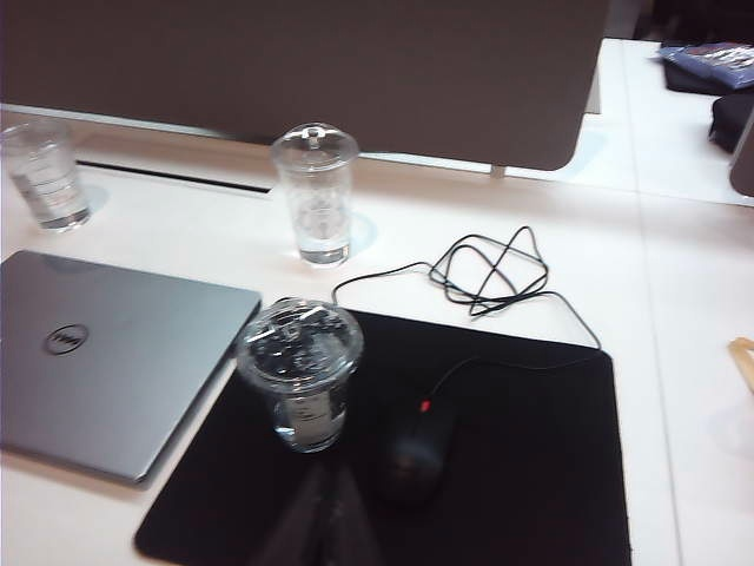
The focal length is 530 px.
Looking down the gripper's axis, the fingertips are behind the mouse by 23.5 cm.
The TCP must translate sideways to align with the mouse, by 3.1 cm to the right.
